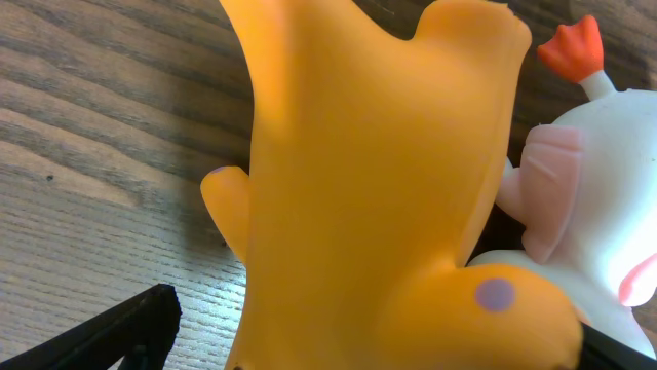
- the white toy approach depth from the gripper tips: 1.1 cm.
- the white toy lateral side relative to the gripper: Right.
